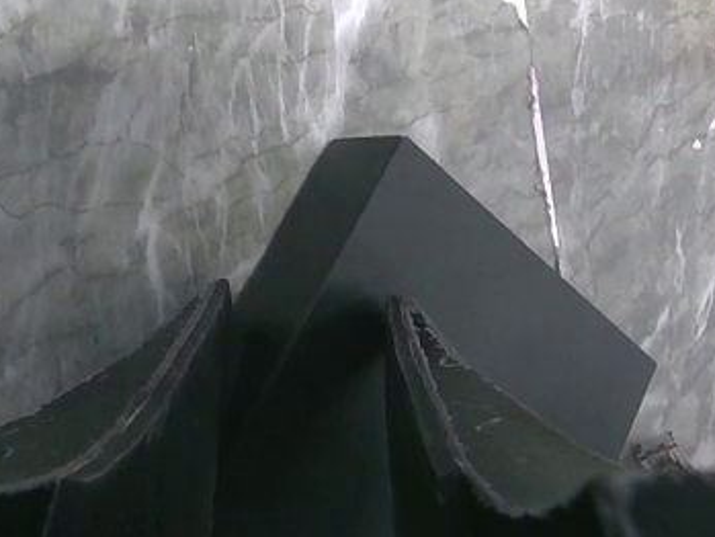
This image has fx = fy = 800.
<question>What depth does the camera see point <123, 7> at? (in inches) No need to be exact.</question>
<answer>About 6 inches.</answer>
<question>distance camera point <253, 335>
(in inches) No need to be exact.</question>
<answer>About 6 inches.</answer>
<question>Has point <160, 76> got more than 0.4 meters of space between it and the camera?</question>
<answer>No.</answer>
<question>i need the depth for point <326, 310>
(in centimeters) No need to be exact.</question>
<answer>About 14 centimeters.</answer>
